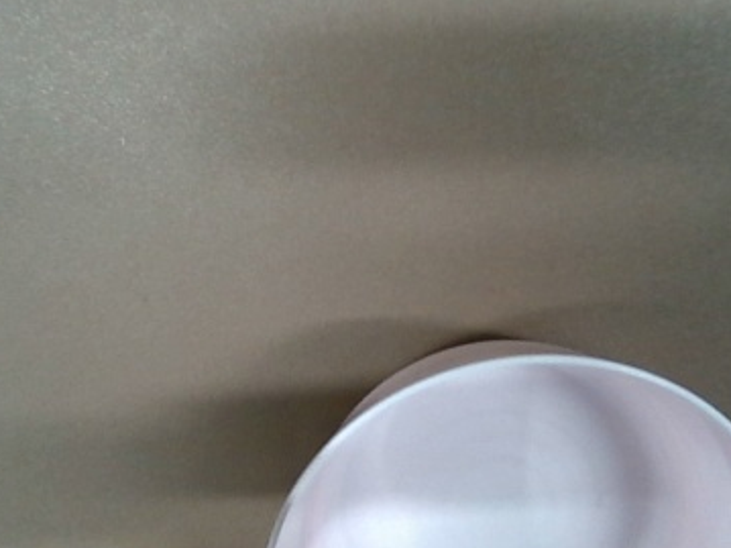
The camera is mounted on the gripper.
(1) what is distance of the pink bowl at 526,530 to the camera
Solution: 21.0 centimeters.
(2) what is distance of pixel 383,381 to the camera
Solution: 19.9 centimeters.
(3) what is distance of pixel 90,49 to the camera
Solution: 18.5 centimeters.
(4) what is distance of pixel 332,530 to the camera
Solution: 20.4 centimeters.
